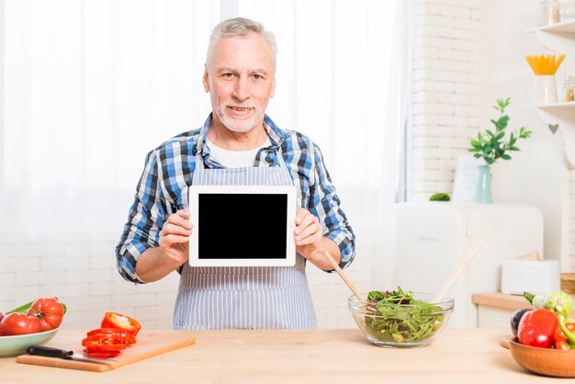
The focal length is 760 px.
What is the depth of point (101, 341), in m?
1.847
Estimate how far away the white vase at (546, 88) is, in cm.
401.6
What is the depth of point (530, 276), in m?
3.936
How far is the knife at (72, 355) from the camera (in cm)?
181.8
